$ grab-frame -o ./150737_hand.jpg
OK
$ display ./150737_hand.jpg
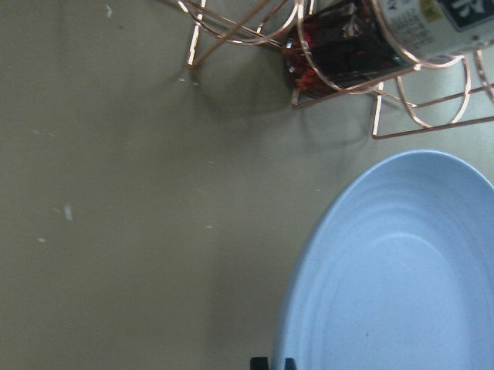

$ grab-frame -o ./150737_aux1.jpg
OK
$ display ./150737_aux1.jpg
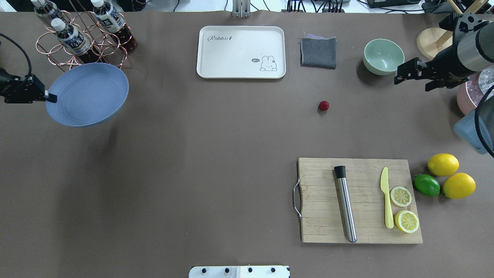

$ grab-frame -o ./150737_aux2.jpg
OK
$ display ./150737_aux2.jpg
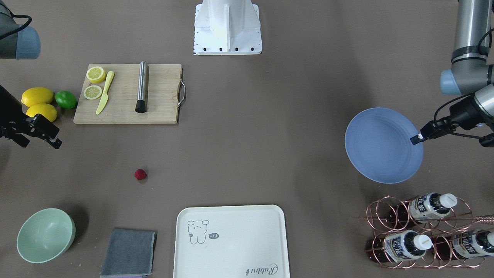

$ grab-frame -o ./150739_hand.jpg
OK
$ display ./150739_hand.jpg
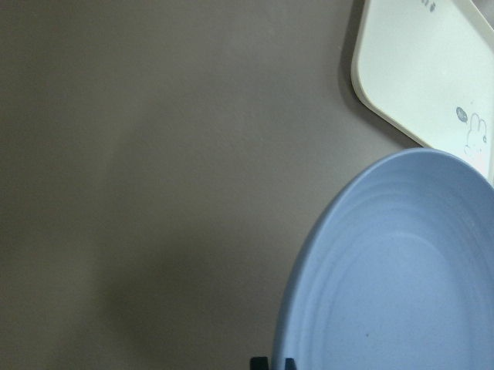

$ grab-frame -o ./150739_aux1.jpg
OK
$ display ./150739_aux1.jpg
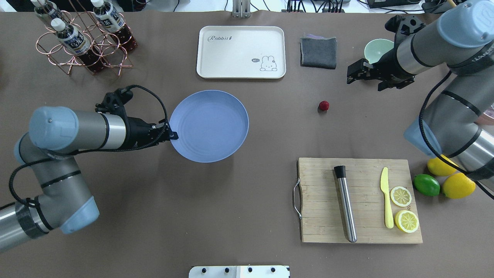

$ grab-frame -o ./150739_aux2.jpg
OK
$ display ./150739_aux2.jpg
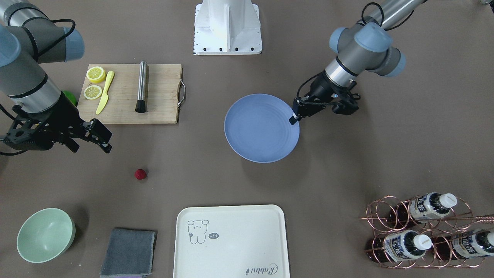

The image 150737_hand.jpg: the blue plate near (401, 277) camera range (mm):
216
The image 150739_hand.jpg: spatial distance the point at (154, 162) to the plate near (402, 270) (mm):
157
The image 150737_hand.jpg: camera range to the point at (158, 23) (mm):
241
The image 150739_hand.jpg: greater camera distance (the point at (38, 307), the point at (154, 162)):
point at (154, 162)
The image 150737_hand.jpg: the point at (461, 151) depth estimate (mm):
391
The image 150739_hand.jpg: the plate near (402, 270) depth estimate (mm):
203
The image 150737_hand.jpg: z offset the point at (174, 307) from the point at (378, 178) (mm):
45
